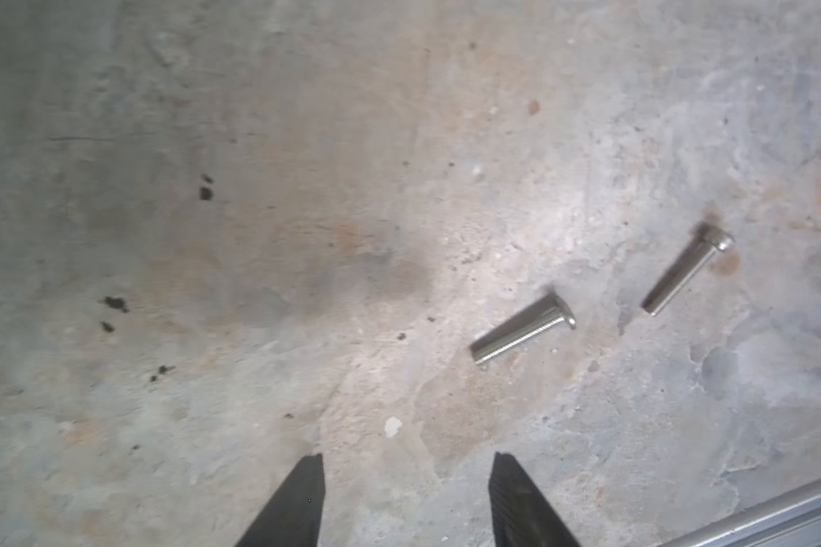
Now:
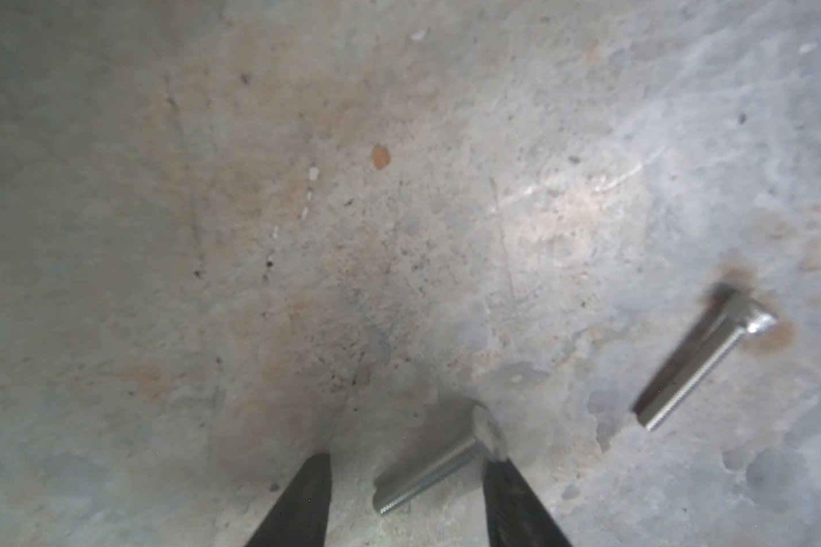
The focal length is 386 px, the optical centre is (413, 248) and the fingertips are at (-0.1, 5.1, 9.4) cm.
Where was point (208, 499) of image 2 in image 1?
[352, 341]
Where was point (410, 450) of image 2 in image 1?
[500, 317]
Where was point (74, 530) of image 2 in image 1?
[245, 356]
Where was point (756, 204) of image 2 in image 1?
[727, 174]
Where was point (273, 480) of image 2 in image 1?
[403, 330]
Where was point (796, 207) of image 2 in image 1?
[747, 180]
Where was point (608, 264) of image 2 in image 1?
[644, 199]
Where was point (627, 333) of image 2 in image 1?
[647, 248]
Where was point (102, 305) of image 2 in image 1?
[337, 175]
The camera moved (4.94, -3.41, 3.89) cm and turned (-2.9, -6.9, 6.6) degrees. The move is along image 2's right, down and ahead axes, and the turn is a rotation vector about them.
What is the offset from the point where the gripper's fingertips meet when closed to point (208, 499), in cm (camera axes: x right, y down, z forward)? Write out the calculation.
In image 1: (352, 341)
Lens distortion: small
With the camera's turn undone = (352, 341) rotated by (2.9, 6.9, -6.6) degrees = (409, 323)
Parallax in x = 409 - 208 = 201 px
Pixels from centre = 409 - 413 = -4 px
Depth = (focal length * move right - pixels from centre * move ahead) / parallax = (386 * 4.94 - (-4) * 3.89) / 201 = (1906.84 - (-15.56)) / 201 = 1922.4 / 201 = 9.6 cm
Right of the camera ≈ -5.1 cm
Down from the camera ≈ 5.8 cm
Offset = (right, down, depth) - fingertips = (-5.1, 5.8, 9.6) - (-0.1, 5.1, 9.4) = (-5.0, 0.7, 0.2) cm
Between the fingers? no
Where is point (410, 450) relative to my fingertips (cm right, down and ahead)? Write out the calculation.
In image 1: (500, 317)
Lens distortion: small
With the camera's turn undone = (500, 317) rotated by (2.9, 6.9, -6.6) degrees = (556, 286)
Parallax in y = 286 - 450 = -164 px
Pixels from centre = 286 - 248 = 38 px
Depth = (focal length * move down - pixels from centre * move ahead) / parallax = (386 * (-3.41) - 38 * 3.89) / (-164) = (-1316.26 - 147.82) / (-164) = -1464.08 / (-164) = 8.9 cm
Right of the camera ≈ -0.1 cm
Down from the camera ≈ 4.4 cm
Offset = (right, down, depth) - fingertips = (-0.1, 4.4, 8.9) - (-0.1, 5.1, 9.4) = (0.0, -0.7, -0.5) cm
Between the fingers? yes
